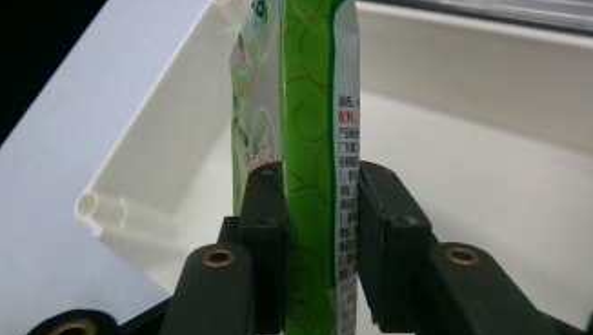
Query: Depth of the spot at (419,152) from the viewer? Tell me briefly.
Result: The z-distance from the camera to the spot at (419,152) is 11 inches.
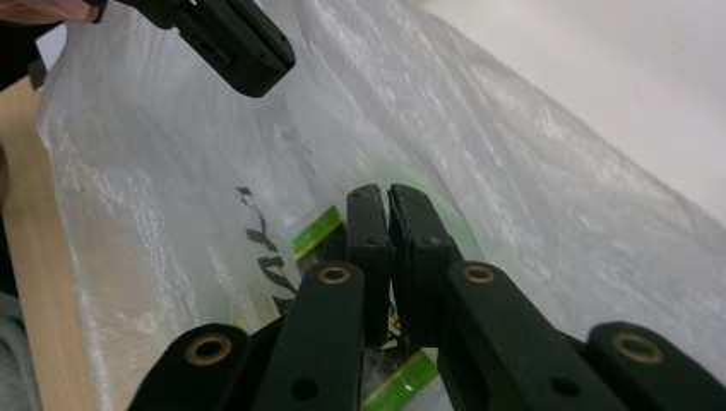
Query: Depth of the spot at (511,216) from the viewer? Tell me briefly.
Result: The z-distance from the camera to the spot at (511,216) is 9 inches.
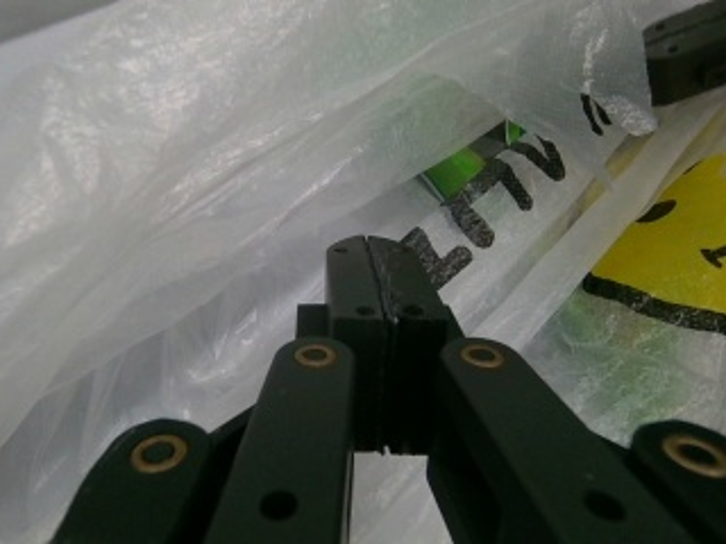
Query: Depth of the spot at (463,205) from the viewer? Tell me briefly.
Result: The z-distance from the camera to the spot at (463,205) is 5 inches.
